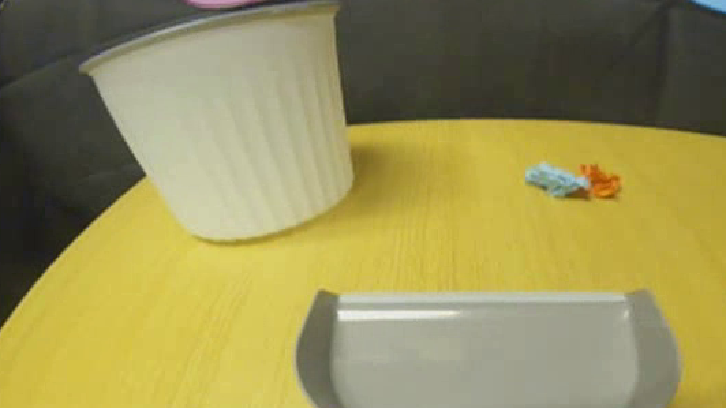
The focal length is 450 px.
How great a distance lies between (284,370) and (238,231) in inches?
6.74

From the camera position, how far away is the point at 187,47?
25.6 centimetres

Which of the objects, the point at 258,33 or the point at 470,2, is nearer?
the point at 258,33

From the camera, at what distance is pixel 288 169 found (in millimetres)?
355

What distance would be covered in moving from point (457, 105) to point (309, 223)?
1.373 ft

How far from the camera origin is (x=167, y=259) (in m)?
0.385

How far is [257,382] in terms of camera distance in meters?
0.233

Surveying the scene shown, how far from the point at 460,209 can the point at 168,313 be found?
265mm

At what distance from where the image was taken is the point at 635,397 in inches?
6.75

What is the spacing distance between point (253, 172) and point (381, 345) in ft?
0.617

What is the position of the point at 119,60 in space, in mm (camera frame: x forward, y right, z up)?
(255, -169, 125)

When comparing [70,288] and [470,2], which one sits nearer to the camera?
[70,288]

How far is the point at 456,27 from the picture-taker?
618mm

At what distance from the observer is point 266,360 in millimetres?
249

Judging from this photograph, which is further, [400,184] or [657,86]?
[657,86]

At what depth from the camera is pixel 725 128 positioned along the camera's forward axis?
0.634 meters

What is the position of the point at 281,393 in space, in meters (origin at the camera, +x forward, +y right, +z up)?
(0.224, -0.050, -0.119)

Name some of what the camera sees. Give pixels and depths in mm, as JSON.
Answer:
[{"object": "counter", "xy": [152, 360], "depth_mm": 266}, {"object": "dustpan", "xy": [493, 374], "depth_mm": 207}]
